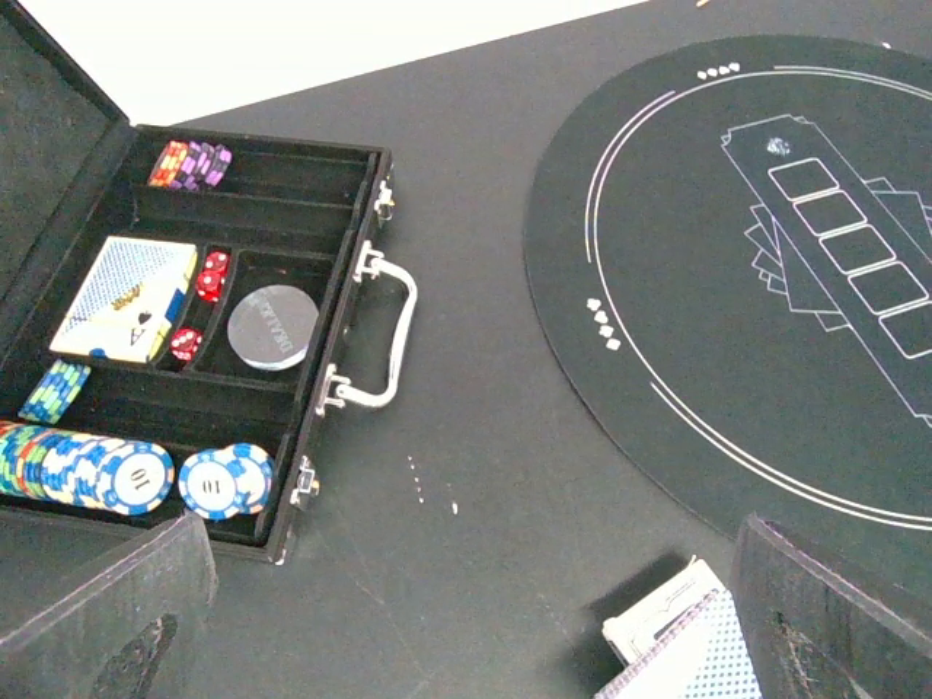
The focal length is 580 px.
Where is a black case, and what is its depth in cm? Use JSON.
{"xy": [299, 210], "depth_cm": 41.4}
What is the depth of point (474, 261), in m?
0.419
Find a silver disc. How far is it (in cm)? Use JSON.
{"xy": [270, 326], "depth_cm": 37.8}
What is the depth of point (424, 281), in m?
0.413
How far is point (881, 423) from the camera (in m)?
0.356
